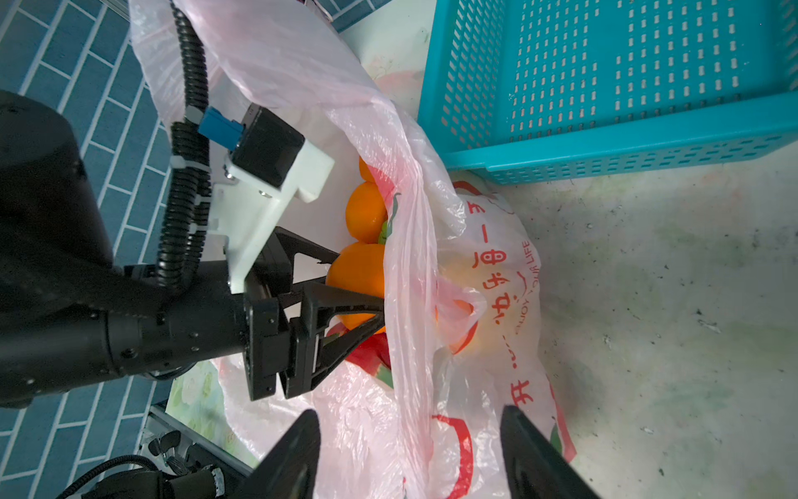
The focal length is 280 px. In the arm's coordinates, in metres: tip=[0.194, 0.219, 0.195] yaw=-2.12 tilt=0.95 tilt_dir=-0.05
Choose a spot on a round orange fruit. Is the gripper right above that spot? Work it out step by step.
Round orange fruit: pixel (367, 213)
Going straight down, the gripper lands at: (474, 400)
Error right in the image ≈ -0.122 m
Error up in the image ≈ 0.159 m
Image right, in the arm's axes = (cos(yaw), sin(yaw)) = (cos(-2.12), sin(-2.12)) = (-0.522, -0.853)
Image up, in the arm's axes = (-sin(yaw), cos(yaw)) = (0.853, -0.522)
Move = error right × image right + error up × image up = -0.122 × (-0.522, -0.853) + 0.159 × (0.853, -0.522) = (0.199, 0.021) m
New position = tip + move = (0.194, 0.219) + (0.199, 0.021) = (0.393, 0.240) m
Distance to move = √(0.199² + 0.021²) = 0.200 m
Lined up (within 0.02 m)? 0.200 ≥ 0.02, so no
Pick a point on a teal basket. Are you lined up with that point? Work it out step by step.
Teal basket: pixel (569, 89)
Going straight down, the gripper lands at: (474, 400)
Error right in the image ≈ 0.080 m
Error up in the image ≈ 0.259 m
Image right, in the arm's axes = (cos(yaw), sin(yaw)) = (cos(-2.12), sin(-2.12)) = (-0.522, -0.853)
Image up, in the arm's axes = (-sin(yaw), cos(yaw)) = (0.853, -0.522)
Move = error right × image right + error up × image up = 0.080 × (-0.522, -0.853) + 0.259 × (0.853, -0.522) = (0.179, -0.203) m
New position = tip + move = (0.194, 0.219) + (0.179, -0.203) = (0.373, 0.016) m
Distance to move = √(0.179² + (-0.203)²) = 0.271 m
Lined up (within 0.02 m)? 0.271 ≥ 0.02, so no
